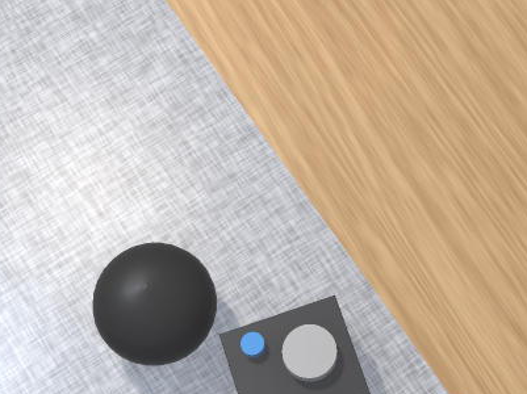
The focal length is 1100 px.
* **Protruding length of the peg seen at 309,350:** 0.9 centimetres
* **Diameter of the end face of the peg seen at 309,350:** 3.0 centimetres
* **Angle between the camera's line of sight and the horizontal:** 68 deg
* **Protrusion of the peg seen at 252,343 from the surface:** 0.7 centimetres
